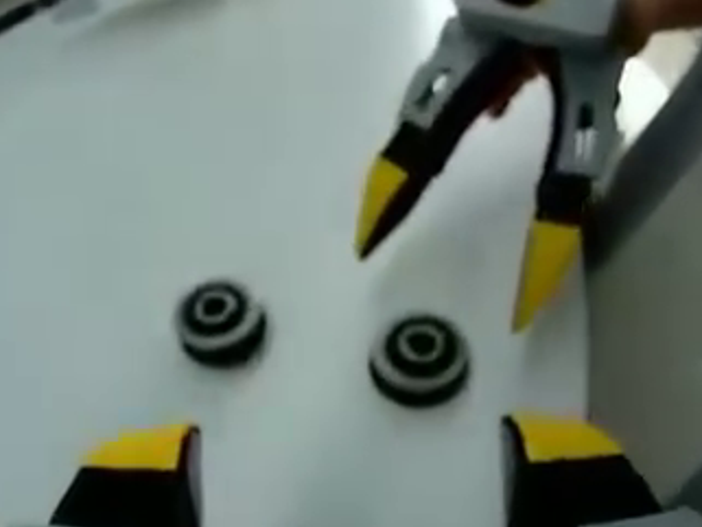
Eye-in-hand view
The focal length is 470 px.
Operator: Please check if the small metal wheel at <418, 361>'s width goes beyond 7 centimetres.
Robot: No
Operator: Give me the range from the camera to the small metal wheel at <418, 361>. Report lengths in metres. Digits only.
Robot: 0.179
